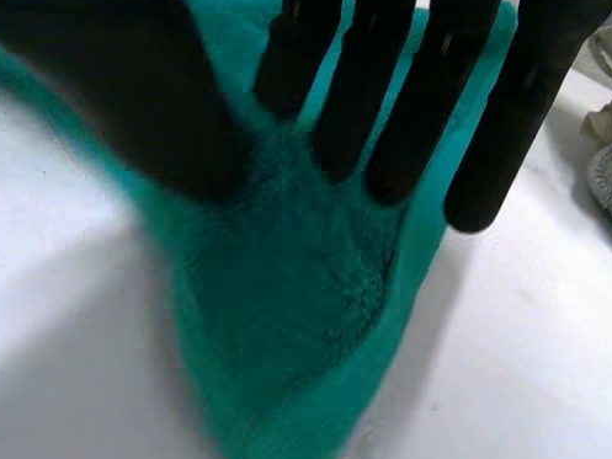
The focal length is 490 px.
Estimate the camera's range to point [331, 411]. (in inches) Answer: 4
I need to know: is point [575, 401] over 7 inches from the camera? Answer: no
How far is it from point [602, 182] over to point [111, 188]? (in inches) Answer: 9
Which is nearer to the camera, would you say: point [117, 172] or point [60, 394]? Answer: point [60, 394]
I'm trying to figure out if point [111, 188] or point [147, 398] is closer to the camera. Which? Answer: point [147, 398]
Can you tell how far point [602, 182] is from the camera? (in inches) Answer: 9
